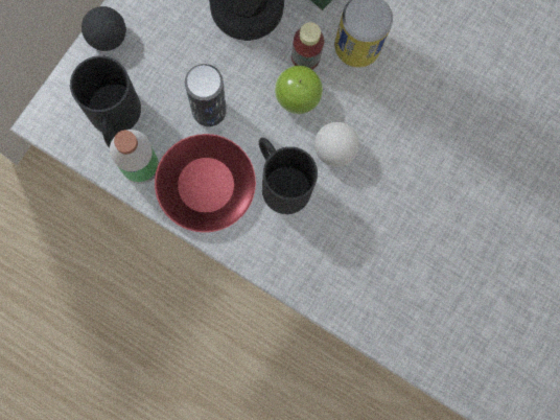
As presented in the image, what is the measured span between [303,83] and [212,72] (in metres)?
0.146

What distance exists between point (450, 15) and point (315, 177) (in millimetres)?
386

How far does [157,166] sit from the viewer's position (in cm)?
111.9

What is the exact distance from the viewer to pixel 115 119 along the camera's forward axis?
3.539 ft

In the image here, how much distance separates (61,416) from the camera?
6.283 feet

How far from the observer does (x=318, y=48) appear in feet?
3.629

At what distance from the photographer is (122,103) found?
1.046 metres

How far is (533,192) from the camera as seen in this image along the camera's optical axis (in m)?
1.154

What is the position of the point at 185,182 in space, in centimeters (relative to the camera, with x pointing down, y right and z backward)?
(-4.2, -14.3, -113.2)

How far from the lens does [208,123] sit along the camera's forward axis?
113.3 centimetres

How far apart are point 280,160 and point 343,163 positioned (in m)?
0.094

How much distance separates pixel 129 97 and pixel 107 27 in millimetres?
131

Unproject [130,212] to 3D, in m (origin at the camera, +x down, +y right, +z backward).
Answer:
(0.007, -0.402, -2.014)

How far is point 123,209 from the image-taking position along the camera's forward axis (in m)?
2.015

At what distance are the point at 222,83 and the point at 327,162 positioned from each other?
0.200 metres

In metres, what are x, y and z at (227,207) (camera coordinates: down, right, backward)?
(-0.004, -0.079, -1.125)

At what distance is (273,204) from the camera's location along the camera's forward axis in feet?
3.571

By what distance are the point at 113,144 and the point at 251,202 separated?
0.218 meters
